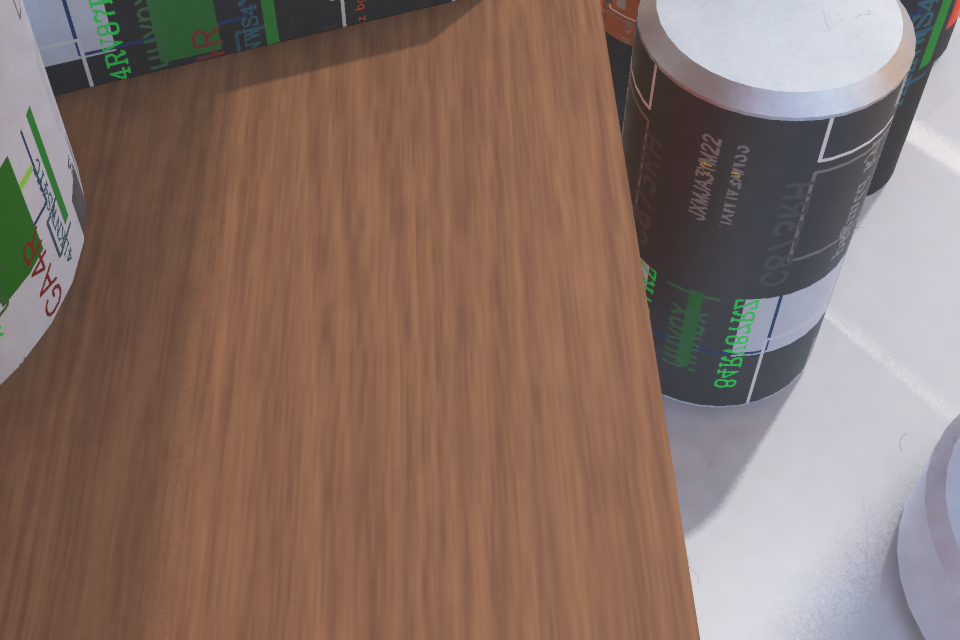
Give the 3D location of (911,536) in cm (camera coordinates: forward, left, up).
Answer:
(33.6, -11.3, -5.7)

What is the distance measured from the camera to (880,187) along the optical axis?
0.438 metres

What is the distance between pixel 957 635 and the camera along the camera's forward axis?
31.7 centimetres

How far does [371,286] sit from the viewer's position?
0.601 feet

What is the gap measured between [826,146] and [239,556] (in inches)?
7.49

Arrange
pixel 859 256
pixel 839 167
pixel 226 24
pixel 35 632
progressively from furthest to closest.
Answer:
pixel 859 256, pixel 839 167, pixel 226 24, pixel 35 632

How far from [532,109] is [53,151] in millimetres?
76

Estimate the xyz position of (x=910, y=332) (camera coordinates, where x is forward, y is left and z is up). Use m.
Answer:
(0.400, -0.134, -0.004)

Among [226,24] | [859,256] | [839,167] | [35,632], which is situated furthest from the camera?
[859,256]

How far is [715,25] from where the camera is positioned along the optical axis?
0.301 metres

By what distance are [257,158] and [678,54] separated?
0.429ft

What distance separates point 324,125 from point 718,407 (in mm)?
205

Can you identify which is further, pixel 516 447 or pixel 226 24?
pixel 226 24

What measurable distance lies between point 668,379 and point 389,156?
191 mm

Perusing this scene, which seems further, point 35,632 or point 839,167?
point 839,167

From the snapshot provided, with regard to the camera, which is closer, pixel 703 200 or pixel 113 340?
pixel 113 340

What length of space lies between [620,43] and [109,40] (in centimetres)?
25.1

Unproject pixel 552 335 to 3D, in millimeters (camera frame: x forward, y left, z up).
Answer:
(178, -10, -2)

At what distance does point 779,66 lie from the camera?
29.3cm

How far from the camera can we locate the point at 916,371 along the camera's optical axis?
39.1cm

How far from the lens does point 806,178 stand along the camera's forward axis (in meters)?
0.304

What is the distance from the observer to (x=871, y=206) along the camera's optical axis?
434 millimetres

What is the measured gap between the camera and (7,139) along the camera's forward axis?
0.152 m
